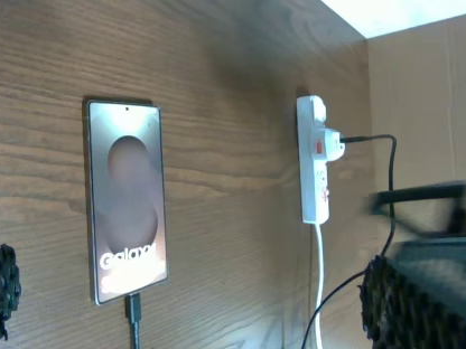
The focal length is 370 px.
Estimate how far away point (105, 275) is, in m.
0.289
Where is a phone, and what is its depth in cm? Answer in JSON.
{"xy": [123, 124], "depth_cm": 30.9}
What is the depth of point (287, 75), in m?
0.572
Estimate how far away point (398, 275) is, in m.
0.083
